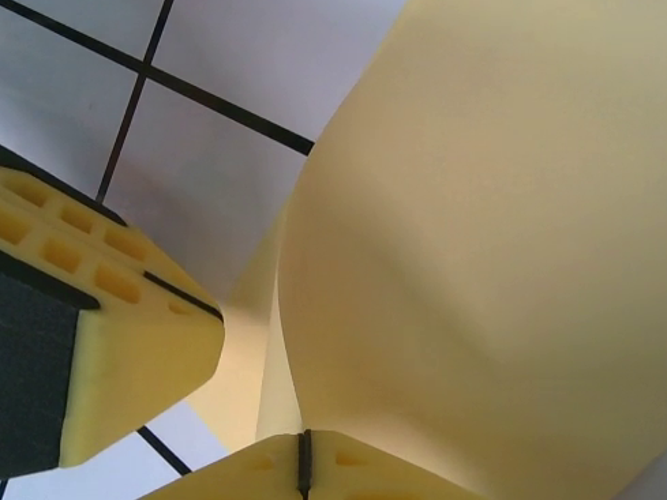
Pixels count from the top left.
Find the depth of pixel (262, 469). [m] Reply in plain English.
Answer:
In camera coordinates, pixel (262, 469) has a depth of 0.08 metres.
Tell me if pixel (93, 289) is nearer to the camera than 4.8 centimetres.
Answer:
No.
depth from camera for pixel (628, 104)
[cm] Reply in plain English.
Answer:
The camera is separated from pixel (628, 104) by 11 centimetres.
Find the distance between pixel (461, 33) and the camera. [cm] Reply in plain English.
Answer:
Pixel (461, 33) sits 12 centimetres from the camera.
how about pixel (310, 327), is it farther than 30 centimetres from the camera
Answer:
No.
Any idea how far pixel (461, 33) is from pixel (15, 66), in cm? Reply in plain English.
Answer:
A string stretched from pixel (461, 33) to pixel (15, 66) would measure 17 centimetres.
